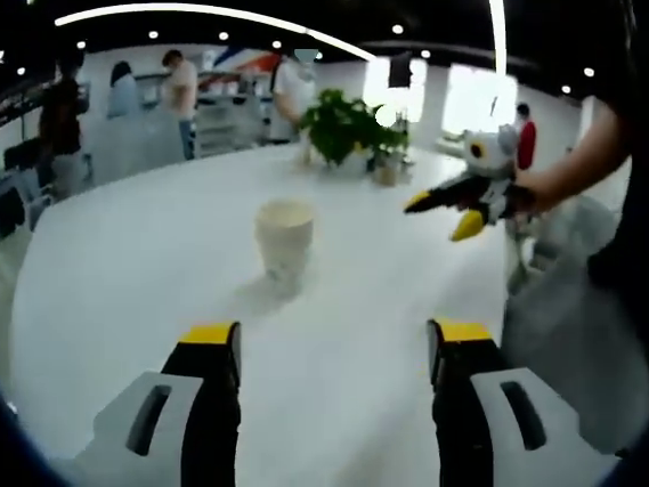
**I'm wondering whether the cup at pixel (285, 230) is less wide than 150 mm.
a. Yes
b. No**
a

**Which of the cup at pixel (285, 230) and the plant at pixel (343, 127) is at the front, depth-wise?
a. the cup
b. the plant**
a

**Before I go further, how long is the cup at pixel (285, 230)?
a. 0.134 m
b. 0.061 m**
a

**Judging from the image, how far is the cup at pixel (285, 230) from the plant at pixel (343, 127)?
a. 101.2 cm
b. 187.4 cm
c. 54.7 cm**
c

